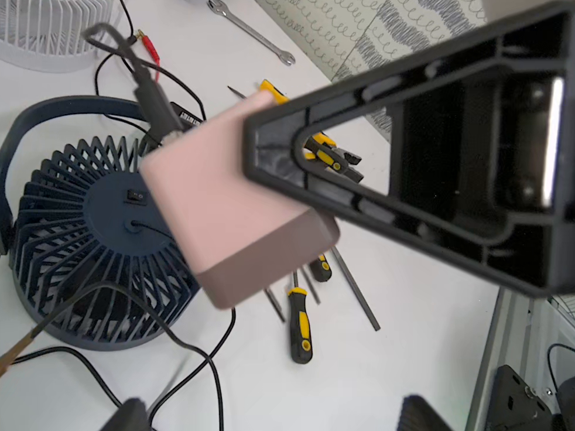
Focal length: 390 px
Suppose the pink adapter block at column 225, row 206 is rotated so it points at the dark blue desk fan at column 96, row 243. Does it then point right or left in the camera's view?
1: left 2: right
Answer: 1
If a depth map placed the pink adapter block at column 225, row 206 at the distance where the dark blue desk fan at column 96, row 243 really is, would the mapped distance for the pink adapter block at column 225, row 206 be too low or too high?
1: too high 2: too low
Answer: 1
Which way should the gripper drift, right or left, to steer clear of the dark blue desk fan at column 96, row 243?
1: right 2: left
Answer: 1
